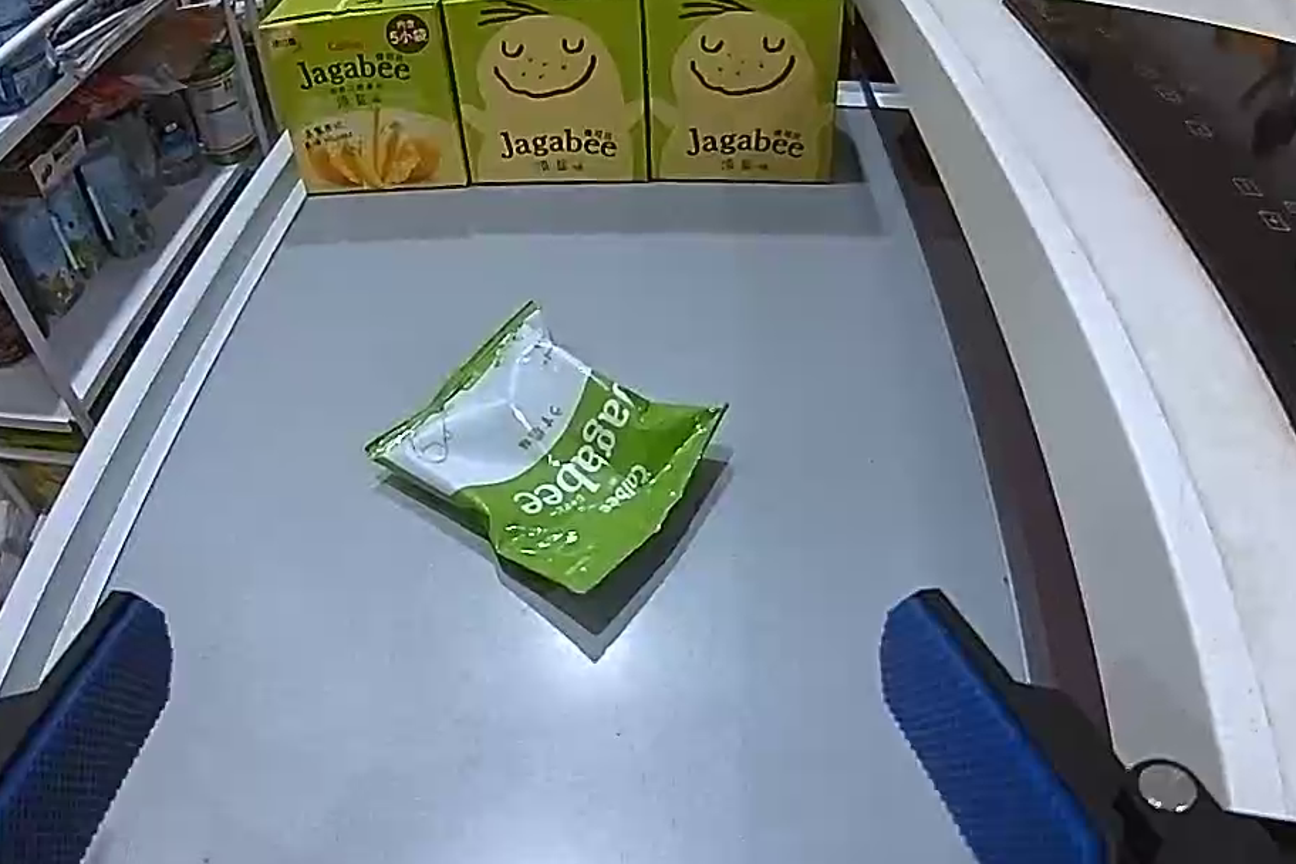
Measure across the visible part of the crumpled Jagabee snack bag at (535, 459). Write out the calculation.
Actual size ≈ 7.8 cm
Opposite edges: (488, 548), (587, 364)
Apparent size = √((587 - 488)² + (548 - 364)²) = 209 px
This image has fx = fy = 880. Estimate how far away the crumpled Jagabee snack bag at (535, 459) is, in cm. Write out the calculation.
Distance = focal length × actual size / apparent size = 880 × 7.8 / 209 = 32.8 cm
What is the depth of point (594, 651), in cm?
27.9
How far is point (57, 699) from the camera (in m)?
0.080
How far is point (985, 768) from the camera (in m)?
0.080
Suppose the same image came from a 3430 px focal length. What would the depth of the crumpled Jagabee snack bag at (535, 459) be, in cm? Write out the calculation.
Distance = focal length × actual size / apparent size = 3430 × 7.8 / 209 = 128.0 cm
